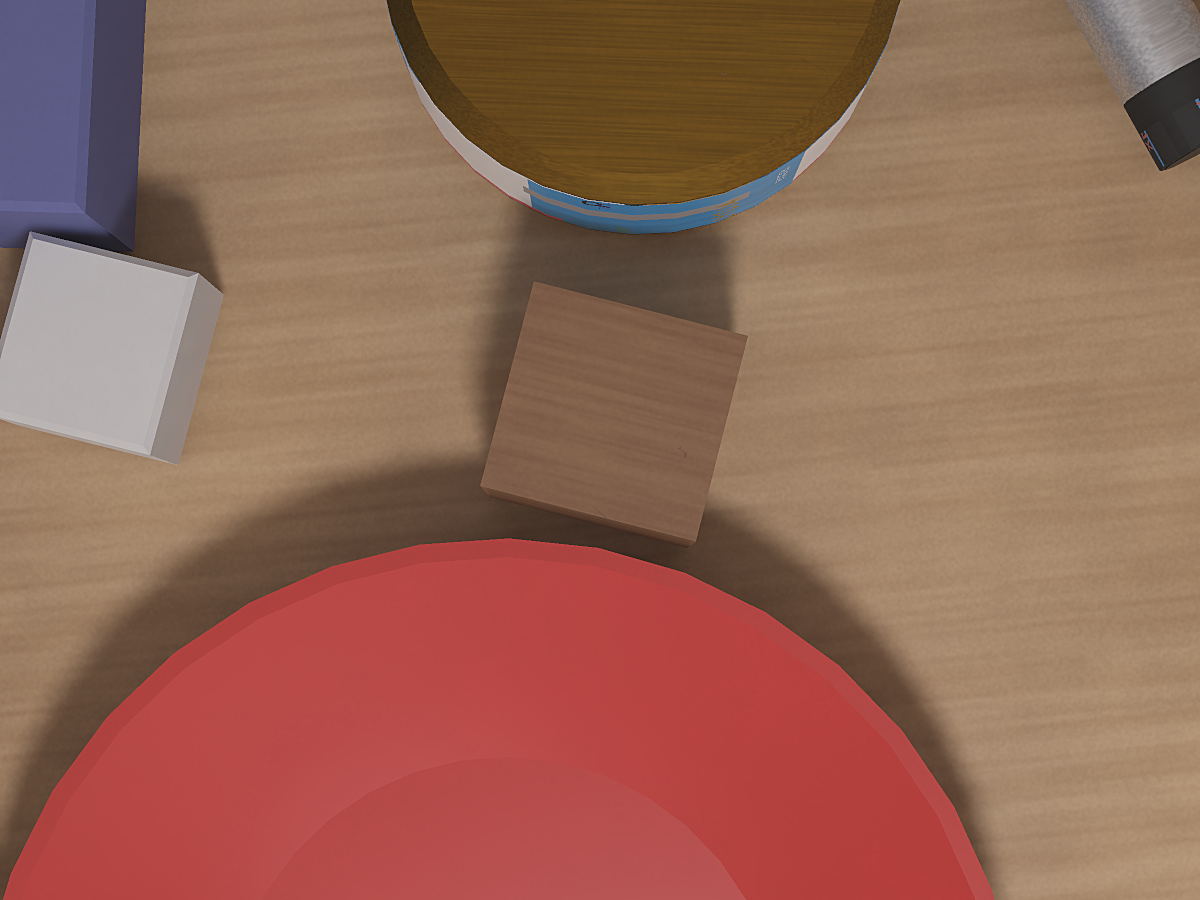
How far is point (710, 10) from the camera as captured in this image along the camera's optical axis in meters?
0.337

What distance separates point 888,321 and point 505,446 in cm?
7.6

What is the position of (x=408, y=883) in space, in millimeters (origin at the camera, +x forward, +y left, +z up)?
(357, 32, -73)

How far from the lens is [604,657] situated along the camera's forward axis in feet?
1.147

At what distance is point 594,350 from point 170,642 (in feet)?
0.302

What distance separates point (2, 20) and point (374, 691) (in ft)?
0.404

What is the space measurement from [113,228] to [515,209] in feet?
0.225

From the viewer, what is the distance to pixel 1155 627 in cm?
36.5

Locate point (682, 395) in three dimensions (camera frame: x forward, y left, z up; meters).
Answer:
(0.336, -0.013, 0.009)

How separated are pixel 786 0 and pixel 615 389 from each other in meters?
0.068

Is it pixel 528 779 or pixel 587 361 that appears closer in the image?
pixel 587 361

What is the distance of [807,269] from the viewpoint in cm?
37.0

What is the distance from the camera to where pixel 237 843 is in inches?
13.93

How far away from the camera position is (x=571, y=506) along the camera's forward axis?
1.099 feet

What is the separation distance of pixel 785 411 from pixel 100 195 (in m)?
0.121

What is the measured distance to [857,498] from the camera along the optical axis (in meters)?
0.366

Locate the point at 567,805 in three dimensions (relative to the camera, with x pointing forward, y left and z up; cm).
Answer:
(35.8, 0.5, -6.0)

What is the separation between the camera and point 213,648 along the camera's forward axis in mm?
340

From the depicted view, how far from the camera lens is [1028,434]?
0.367 m
